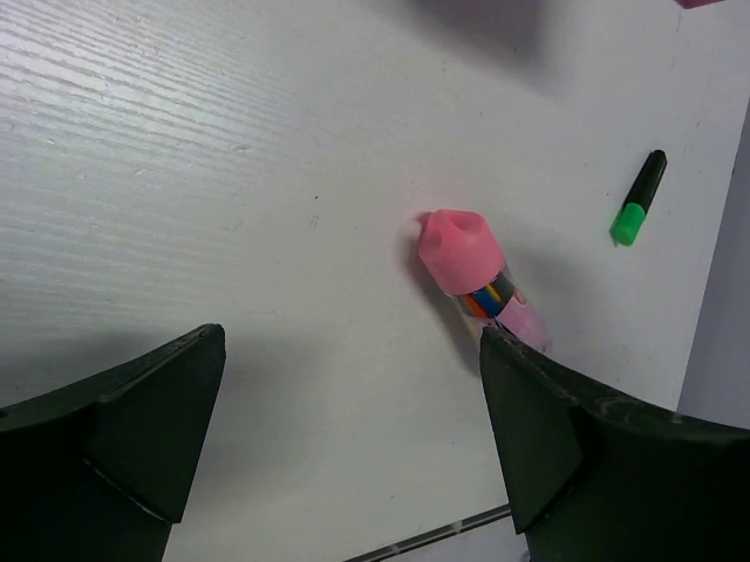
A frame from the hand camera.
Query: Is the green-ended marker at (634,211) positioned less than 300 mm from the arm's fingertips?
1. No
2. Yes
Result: 1
